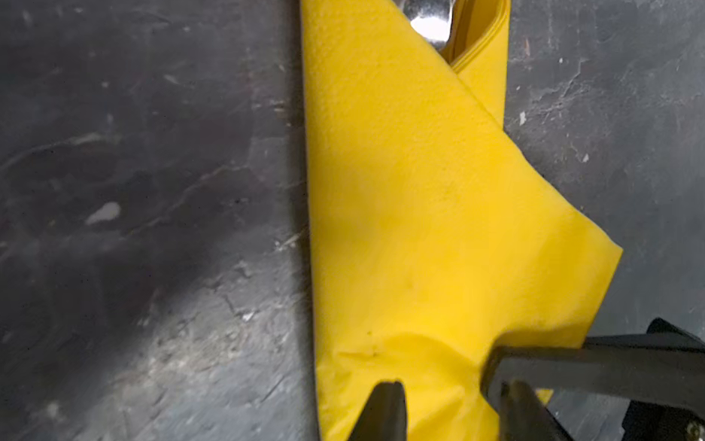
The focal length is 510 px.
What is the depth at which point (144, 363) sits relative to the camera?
0.120 metres

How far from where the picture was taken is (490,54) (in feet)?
0.461

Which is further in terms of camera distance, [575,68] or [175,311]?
[575,68]

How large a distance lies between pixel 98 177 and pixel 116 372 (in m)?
0.037

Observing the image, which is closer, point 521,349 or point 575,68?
point 521,349

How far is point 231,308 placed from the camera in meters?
0.128

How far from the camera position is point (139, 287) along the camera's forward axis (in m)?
0.116

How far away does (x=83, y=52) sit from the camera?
9.9 centimetres

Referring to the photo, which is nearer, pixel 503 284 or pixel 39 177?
pixel 39 177

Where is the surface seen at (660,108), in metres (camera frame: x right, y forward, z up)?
(0.170, 0.247, 0.056)

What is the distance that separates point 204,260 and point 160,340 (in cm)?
1.7

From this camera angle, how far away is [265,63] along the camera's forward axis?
4.65 inches

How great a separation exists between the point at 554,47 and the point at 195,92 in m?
0.136

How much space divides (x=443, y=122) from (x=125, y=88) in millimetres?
71

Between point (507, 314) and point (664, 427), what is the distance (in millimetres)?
60

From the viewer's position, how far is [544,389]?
0.159 m

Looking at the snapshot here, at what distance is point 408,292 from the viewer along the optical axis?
144 mm

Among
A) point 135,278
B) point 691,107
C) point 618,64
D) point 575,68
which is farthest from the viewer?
point 691,107

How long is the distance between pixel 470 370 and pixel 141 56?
12.4 cm

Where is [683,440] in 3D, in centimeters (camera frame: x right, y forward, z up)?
(10.1, 14.9, -6.2)

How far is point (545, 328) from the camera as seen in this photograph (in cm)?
16.7

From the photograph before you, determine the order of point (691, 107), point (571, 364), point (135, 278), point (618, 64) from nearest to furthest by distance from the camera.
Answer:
point (135, 278), point (571, 364), point (618, 64), point (691, 107)

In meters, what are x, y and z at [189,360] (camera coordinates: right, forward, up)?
(-0.033, 0.126, -0.027)
